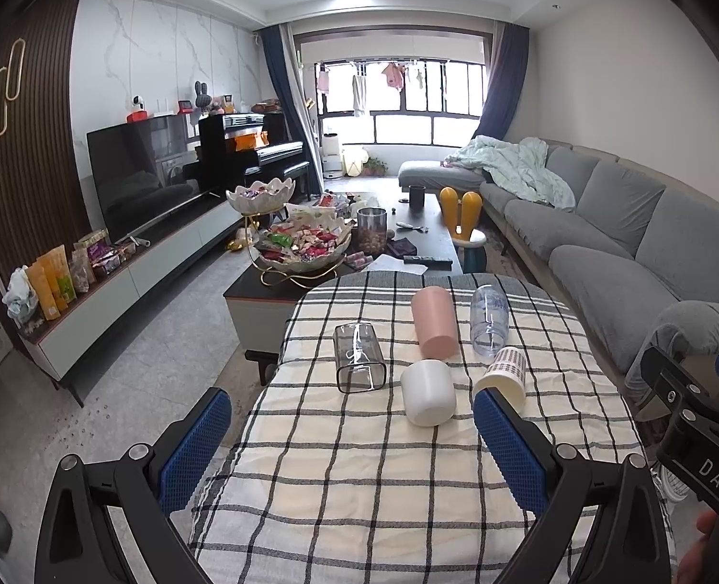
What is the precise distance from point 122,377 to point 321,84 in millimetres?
4346

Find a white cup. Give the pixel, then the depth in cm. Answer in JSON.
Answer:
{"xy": [428, 391], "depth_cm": 33.0}

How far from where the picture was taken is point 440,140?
425.5cm

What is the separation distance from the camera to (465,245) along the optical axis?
1.480 metres

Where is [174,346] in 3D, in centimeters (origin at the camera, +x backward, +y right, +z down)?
(-121.7, -90.8, 25.7)

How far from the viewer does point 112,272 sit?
42.80 inches

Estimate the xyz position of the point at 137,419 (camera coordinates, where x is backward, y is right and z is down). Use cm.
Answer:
(-83.7, -87.9, 49.2)

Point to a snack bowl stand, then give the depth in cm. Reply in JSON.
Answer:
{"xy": [303, 249], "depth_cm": 81.0}

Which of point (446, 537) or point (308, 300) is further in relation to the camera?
point (308, 300)

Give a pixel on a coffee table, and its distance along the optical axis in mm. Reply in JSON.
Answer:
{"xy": [279, 287], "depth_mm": 823}

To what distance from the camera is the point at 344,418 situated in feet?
1.178

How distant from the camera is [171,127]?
1.609m

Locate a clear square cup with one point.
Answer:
[358, 357]

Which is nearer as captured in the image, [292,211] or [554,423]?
[554,423]

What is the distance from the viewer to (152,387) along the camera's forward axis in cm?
98.3

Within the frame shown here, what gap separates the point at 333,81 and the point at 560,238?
162.90 inches

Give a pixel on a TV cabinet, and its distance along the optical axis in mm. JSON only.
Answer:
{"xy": [116, 278], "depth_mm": 1084}

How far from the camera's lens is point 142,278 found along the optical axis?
1.283 metres

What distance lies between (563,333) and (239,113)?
9.411 feet

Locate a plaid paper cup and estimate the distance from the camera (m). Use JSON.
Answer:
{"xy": [504, 373], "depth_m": 0.324}

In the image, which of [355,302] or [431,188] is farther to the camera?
[431,188]

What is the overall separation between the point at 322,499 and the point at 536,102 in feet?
13.034

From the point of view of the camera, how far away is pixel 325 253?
0.818m
